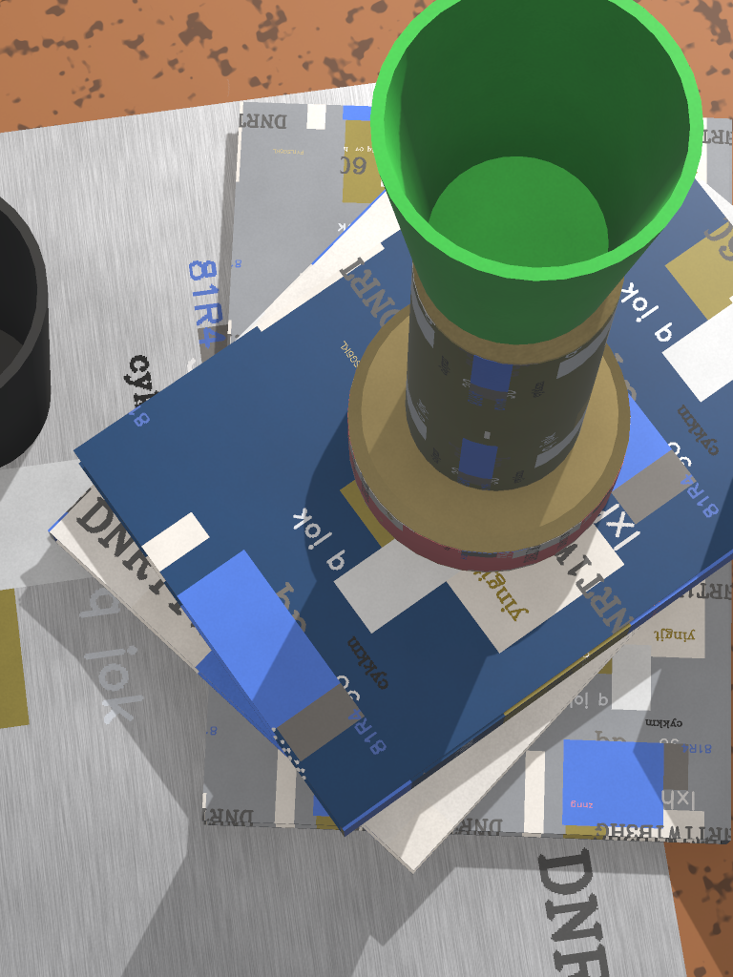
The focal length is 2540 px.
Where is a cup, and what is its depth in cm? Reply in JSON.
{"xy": [533, 155], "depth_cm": 63.2}
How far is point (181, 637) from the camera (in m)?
0.80
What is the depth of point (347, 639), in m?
0.78
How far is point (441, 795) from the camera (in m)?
0.78
